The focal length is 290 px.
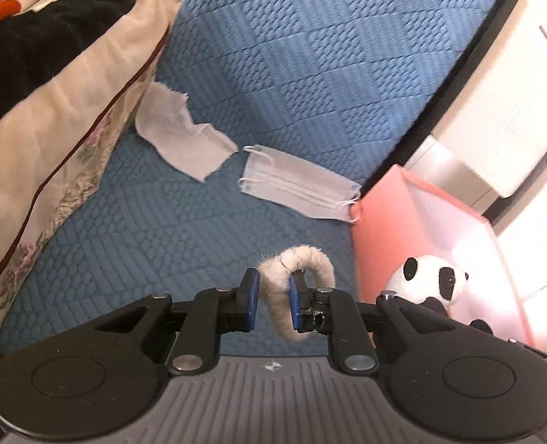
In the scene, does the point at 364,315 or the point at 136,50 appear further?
the point at 136,50

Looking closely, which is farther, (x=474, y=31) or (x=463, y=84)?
(x=463, y=84)

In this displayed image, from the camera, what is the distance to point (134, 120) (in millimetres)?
345

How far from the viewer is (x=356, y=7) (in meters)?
0.26

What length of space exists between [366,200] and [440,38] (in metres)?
0.27

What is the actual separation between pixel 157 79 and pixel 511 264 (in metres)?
0.79

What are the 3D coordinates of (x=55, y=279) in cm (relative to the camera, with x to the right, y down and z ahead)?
(-20.7, 5.7, 21.7)

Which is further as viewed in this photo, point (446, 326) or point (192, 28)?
point (192, 28)

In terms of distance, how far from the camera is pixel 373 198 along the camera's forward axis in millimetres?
418

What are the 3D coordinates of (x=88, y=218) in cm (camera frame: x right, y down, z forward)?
(-19.8, -0.2, 26.8)

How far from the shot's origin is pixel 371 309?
0.10 m

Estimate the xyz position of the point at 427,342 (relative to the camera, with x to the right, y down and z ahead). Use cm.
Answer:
(4.0, 3.2, 6.3)

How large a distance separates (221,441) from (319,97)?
38.3cm

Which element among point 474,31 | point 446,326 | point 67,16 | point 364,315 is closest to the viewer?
point 446,326

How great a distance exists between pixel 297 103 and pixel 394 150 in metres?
0.16

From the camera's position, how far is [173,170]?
36.0 cm

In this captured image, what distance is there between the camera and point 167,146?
363mm

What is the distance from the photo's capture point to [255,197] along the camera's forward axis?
396 millimetres

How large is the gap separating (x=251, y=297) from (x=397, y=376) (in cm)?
6.3

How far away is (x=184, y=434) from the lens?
4.0cm

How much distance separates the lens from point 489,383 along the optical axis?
0.144ft

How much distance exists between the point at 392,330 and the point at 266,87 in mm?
348

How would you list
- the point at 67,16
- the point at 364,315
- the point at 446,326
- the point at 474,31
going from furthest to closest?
the point at 474,31, the point at 67,16, the point at 364,315, the point at 446,326
